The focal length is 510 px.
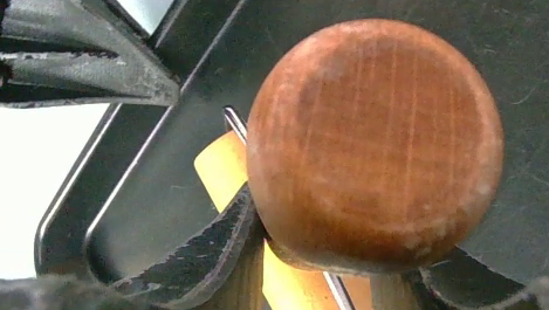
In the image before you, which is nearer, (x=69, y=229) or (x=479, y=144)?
(x=479, y=144)

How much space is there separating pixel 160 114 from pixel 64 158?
3.35 inches

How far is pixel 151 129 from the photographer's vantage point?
0.27 m

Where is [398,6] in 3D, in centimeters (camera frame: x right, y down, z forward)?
(5.0, -6.0, 19.8)

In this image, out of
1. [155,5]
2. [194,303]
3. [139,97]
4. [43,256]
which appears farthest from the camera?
[43,256]

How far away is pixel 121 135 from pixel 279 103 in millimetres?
207

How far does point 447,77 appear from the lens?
7.5cm

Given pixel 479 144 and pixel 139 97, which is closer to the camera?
pixel 479 144

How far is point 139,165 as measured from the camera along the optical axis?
28.4cm

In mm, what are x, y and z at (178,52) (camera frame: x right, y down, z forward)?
(-45, -49, 242)

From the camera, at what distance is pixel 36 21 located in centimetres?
20.8

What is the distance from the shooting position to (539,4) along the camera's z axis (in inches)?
6.76

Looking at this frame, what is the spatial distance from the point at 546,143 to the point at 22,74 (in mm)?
213

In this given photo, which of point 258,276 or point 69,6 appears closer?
point 258,276

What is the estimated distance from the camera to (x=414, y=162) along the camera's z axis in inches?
2.83

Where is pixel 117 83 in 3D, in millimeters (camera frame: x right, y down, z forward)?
(-70, -32, 234)

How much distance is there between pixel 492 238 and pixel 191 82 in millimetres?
159

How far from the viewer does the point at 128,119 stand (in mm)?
261

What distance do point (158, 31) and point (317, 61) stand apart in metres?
0.17

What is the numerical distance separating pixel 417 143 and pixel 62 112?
0.28 metres

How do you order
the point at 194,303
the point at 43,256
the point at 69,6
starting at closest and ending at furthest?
the point at 194,303 < the point at 69,6 < the point at 43,256

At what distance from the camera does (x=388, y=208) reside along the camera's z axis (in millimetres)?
71

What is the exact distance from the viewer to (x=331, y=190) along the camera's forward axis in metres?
0.07
